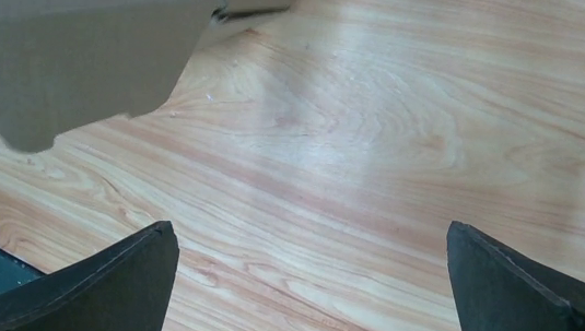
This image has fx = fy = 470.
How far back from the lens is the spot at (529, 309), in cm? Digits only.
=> 8.8
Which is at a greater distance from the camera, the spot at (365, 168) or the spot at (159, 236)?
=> spot at (365, 168)
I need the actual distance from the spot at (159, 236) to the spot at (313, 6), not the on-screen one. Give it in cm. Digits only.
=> 13.6
